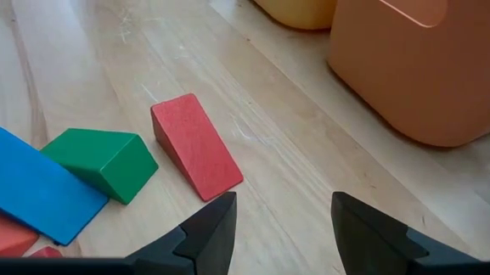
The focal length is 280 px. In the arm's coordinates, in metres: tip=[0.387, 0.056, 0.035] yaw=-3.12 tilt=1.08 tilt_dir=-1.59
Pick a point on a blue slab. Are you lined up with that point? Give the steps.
Blue slab: at (34, 191)
Spot straight below the gripper: (272, 247)
Offset right in the picture ≈ -0.116 m
Offset up in the picture ≈ 0.014 m
Picture right, in the arm's axes = (cos(yaw), sin(yaw)) = (cos(-3.12), sin(-3.12)) = (-1.000, -0.022)
Picture up, in the arm's axes = (-sin(yaw), cos(yaw)) = (0.022, -1.000)
Move = offset right · picture right + offset up · picture up = -0.116 · (-1.000, -0.022) + 0.014 · (0.022, -1.000) = (0.116, -0.011) m
New position = tip + move = (0.387, 0.056) + (0.116, -0.011) = (0.503, 0.045) m
Distance to move = √(0.116² + (-0.011)²) = 0.117 m
Lined up (within 0.02 m)? 0.117 ≥ 0.02, so no
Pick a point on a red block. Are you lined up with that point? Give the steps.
Red block: at (185, 132)
Spot straight below the gripper: (272, 247)
Offset right in the picture ≈ -0.053 m
Offset up in the picture ≈ 0.059 m
Picture right, in the arm's axes = (cos(yaw), sin(yaw)) = (cos(-3.12), sin(-3.12)) = (-1.000, -0.022)
Picture up, in the arm's axes = (-sin(yaw), cos(yaw)) = (0.022, -1.000)
Move = offset right · picture right + offset up · picture up = -0.053 · (-1.000, -0.022) + 0.059 · (0.022, -1.000) = (0.054, -0.058) m
New position = tip + move = (0.387, 0.056) + (0.054, -0.058) = (0.441, -0.002) m
Distance to move = √(0.054² + (-0.058)²) = 0.079 m
Lined up (within 0.02 m)? 0.079 ≥ 0.02, so no
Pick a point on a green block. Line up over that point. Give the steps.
Green block: at (106, 157)
Spot straight below the gripper: (272, 247)
Offset right in the picture ≈ -0.086 m
Offset up in the picture ≈ 0.032 m
Picture right, in the arm's axes = (cos(yaw), sin(yaw)) = (cos(-3.12), sin(-3.12)) = (-1.000, -0.022)
Picture up, in the arm's axes = (-sin(yaw), cos(yaw)) = (0.022, -1.000)
Move = offset right · picture right + offset up · picture up = -0.086 · (-1.000, -0.022) + 0.032 · (0.022, -1.000) = (0.087, -0.030) m
New position = tip + move = (0.387, 0.056) + (0.087, -0.030) = (0.474, 0.026) m
Distance to move = √(0.087² + (-0.030)²) = 0.092 m
Already lined up (within 0.02 m)? 0.092 ≥ 0.02, so no
